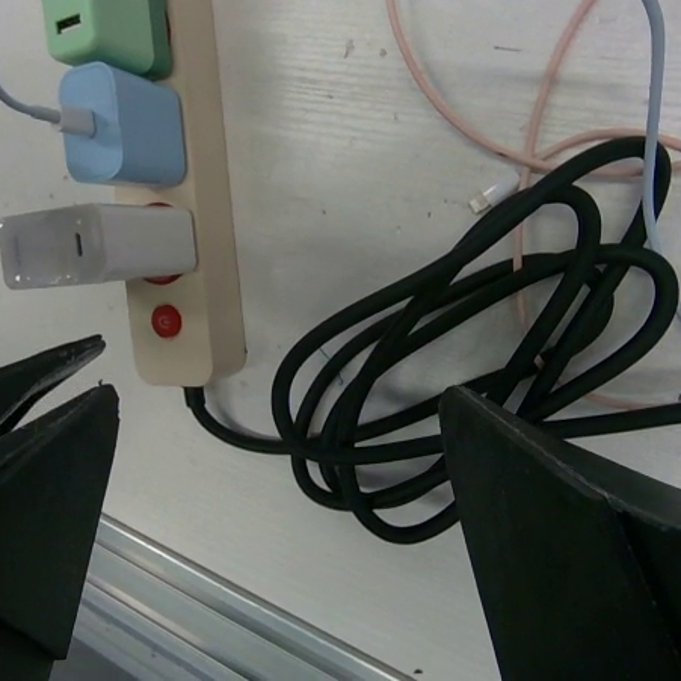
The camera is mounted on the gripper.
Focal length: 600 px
In image coordinates where x increases rightward, what sign, positive or negative, does the horizontal displacement from the power strip seen at column 200, row 307 to the white charger block seen at column 82, row 243 have?
=> Negative.
After the wrist spins the camera half a turn around its viewing axis, where would the white charger block seen at column 82, row 243 be relative to the power strip seen at column 200, row 307: right or left?
=> Right.
